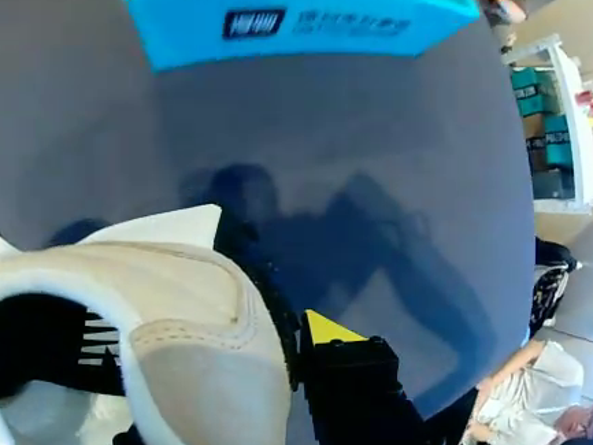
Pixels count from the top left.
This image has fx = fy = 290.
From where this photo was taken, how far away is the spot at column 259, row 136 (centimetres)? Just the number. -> 30.0
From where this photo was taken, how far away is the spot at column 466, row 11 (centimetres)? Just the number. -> 22.2
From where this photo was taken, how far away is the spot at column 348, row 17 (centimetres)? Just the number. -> 23.3
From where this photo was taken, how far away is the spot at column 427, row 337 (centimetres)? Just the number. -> 39.5
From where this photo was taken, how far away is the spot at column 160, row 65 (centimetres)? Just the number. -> 25.3
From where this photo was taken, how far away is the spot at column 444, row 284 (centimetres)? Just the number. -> 39.6
